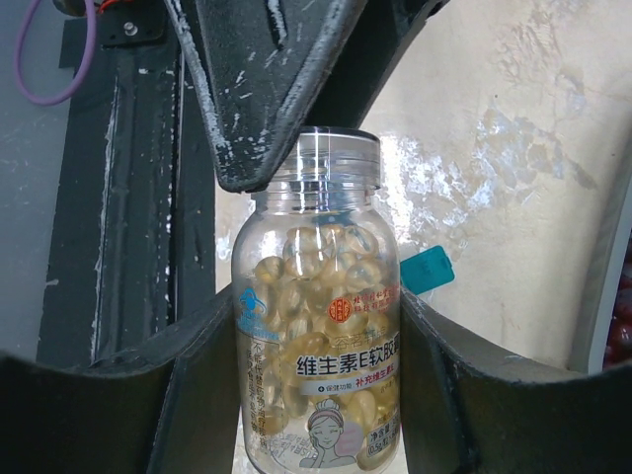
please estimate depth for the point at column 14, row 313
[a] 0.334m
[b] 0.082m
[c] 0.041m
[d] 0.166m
a
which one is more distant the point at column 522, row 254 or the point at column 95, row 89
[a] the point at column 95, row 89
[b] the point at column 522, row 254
a
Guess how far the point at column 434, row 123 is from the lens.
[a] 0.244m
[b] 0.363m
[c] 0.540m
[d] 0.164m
b
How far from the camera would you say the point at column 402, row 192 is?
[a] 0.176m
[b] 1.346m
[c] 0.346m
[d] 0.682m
c
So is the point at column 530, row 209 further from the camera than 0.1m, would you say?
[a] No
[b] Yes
b
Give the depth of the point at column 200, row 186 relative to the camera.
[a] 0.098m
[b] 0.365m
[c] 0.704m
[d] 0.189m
b
